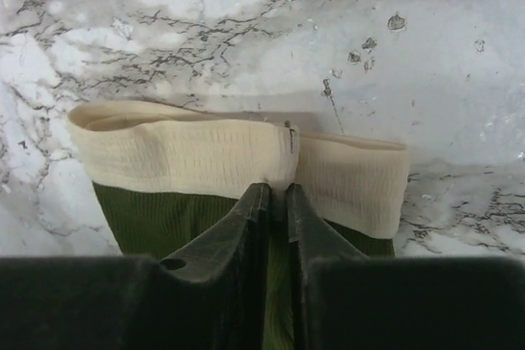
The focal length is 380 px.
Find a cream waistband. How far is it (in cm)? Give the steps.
Position in the image: (140, 146)
Endpoints: (72, 136), (402, 193)
Size in pixels = sqrt((402 - 72)^2 + (193 - 136)^2) = 335 px
Actual size: about 14.6 cm
Depth = focal length * actual size / size in pixels = 380 * 14.6 / 335 = 16.6 cm
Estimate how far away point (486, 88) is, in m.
0.130
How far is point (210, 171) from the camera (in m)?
0.165
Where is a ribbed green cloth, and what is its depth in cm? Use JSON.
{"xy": [151, 223], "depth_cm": 18.5}
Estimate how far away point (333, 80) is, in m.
0.148
